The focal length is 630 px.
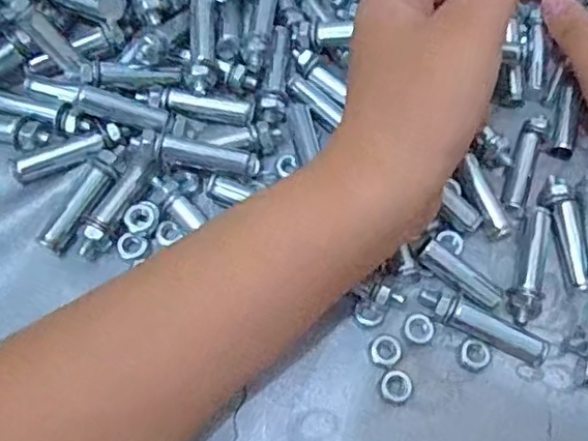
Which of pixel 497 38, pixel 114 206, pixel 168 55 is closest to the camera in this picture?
pixel 497 38

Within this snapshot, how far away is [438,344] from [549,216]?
0.263 ft

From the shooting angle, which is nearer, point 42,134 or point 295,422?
point 295,422

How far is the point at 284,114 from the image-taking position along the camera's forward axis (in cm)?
30.5

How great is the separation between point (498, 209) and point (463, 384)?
0.267 feet

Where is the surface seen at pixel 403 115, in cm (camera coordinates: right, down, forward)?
(3.6, -3.5, 20.9)

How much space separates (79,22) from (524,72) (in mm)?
232

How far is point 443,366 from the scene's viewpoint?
10.38 inches

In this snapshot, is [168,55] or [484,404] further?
[168,55]

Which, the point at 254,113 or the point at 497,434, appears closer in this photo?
the point at 497,434

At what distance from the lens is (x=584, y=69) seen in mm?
303

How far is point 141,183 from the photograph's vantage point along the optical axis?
282 mm

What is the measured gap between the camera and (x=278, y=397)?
25.5 cm

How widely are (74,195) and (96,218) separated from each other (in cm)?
1.8

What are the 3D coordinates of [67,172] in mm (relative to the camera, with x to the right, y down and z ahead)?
(-102, -22, 285)

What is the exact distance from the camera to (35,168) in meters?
0.285

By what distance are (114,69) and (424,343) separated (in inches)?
7.37

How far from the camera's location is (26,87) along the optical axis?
30.1 centimetres

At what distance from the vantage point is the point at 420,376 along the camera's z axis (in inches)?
10.28

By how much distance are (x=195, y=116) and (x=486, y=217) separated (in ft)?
0.472

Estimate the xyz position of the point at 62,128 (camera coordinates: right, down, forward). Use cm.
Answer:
(-10.7, -4.3, 29.2)

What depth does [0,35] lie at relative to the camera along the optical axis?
29.5 centimetres

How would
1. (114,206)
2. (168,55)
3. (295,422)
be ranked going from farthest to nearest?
(168,55) > (114,206) > (295,422)
